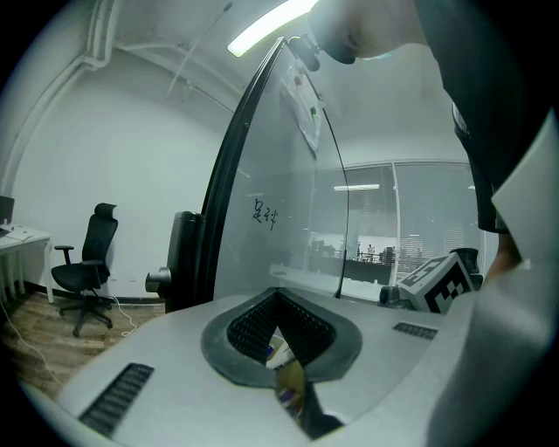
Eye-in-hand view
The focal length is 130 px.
Judging from the image, how far is the surface at (219, 244) from the surface at (260, 190) (centimetres)? -> 8.1cm
Distance of the surface at (211, 153) from the lens (centimetres)? -> 169.1cm
What distance is there between the surface at (397, 235) and the surface at (211, 153) (centimetres)? -> 277.6cm
depth of the surface at (227, 290)
In centimetres, please. -> 12.3cm
distance camera the surface at (314, 314)
In centimetres, please. -> 6.4cm
In this picture, how far from the camera is the surface at (219, 244) (centimetres)? -> 11.5cm
please estimate depth for the surface at (357, 175)
In centimetres, please. -> 169.2cm
